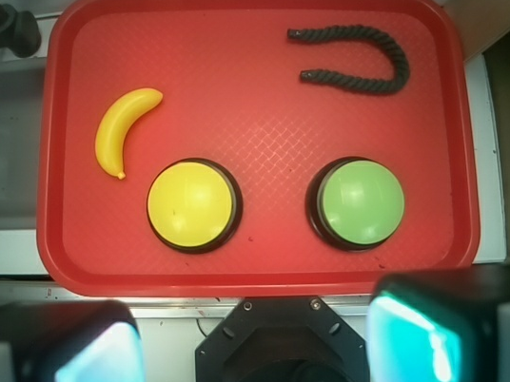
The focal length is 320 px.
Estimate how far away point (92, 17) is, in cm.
30.8
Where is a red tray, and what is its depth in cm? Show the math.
Position in the image: (253, 70)
Endpoints: (41, 143), (471, 137)
Size in pixels = √((471 − 41)² + (143 − 137)²) = 430 px
True size ≈ 40.9 cm
Distance = focal length × true size ÷ size in pixels = 320 × 40.9 ÷ 430 = 30.4 cm
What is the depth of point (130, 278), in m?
0.283
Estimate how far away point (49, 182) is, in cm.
28.3
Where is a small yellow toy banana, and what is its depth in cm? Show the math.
Position in the image: (124, 128)
Endpoints: (102, 169), (141, 88)
Size in pixels = √((141 − 102)² + (169 − 88)²) = 90 px
True size ≈ 8.2 cm
Distance = focal length × true size ÷ size in pixels = 320 × 8.2 ÷ 90 = 29.2 cm
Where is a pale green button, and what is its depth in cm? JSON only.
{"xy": [360, 202], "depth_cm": 26.3}
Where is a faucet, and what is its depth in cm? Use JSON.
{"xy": [1, 28], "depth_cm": 27.3}
